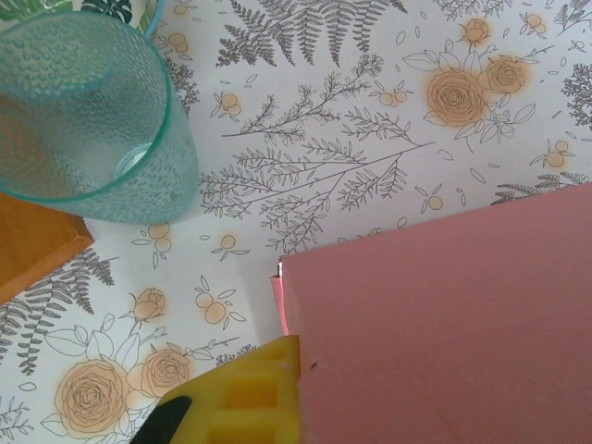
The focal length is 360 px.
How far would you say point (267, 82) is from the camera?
0.796 ft

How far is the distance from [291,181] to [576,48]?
229mm

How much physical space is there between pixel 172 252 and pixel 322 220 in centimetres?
9.3

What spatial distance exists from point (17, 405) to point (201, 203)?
0.150 meters

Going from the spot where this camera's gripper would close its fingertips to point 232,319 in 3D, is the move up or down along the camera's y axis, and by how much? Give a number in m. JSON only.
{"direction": "down", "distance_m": 0.022}

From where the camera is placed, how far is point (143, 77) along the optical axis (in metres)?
0.166

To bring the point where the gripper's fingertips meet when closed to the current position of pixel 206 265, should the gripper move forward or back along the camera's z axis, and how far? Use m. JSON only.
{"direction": "forward", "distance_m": 0.123}

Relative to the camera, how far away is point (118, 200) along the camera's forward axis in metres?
0.137

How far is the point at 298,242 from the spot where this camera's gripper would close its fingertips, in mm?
129

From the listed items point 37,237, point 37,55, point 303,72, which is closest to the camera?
point 37,55

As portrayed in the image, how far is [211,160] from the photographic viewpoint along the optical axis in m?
0.230

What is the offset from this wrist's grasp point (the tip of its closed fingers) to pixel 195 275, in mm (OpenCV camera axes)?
(-64, -3, 121)

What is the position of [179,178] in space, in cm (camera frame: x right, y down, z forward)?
(-5.5, -2.0, 16.7)

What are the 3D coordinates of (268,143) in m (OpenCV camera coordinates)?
(-0.020, -0.051, 0.234)

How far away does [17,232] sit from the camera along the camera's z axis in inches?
7.81

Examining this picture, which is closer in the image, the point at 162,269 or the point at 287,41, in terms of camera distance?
the point at 162,269

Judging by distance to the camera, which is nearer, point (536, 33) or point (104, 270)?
point (104, 270)

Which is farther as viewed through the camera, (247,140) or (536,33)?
(536,33)

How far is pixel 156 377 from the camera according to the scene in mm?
203

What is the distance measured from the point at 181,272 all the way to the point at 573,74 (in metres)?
0.298

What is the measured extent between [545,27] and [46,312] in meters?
0.383

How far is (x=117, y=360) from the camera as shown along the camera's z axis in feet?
0.669

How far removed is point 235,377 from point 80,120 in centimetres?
17.2

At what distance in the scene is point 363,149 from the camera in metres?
0.235

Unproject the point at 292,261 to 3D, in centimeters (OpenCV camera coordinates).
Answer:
(-0.4, 2.2, 20.7)

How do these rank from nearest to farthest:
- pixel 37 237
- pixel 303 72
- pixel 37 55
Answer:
pixel 37 55 < pixel 37 237 < pixel 303 72

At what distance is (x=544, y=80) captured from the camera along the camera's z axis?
25.1 centimetres
